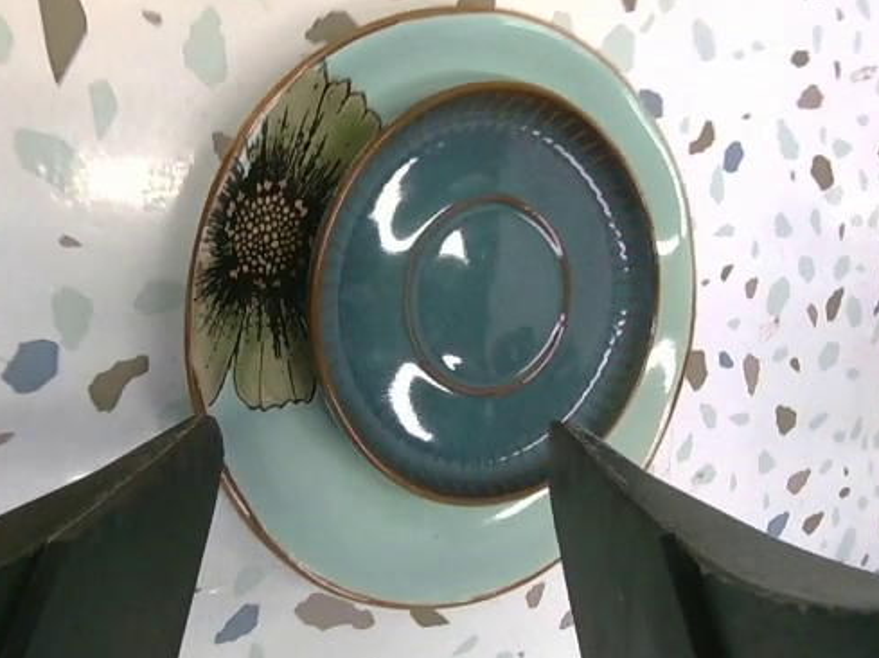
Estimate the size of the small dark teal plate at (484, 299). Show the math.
True size ≈ 13.8 cm
Edges: (484, 85), (484, 502)
Apparent size = 502 − 85 = 417 px
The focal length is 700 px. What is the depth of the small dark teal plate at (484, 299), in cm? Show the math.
Distance from the camera = focal length × true size / apparent size = 700 × 13.8 / 417 = 23.2 cm
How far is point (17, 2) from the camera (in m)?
0.178
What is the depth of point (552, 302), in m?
0.256
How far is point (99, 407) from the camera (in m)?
0.197
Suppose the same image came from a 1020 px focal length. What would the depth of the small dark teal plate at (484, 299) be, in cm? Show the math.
Distance from the camera = focal length × true size / apparent size = 1020 × 13.8 / 417 = 33.8 cm
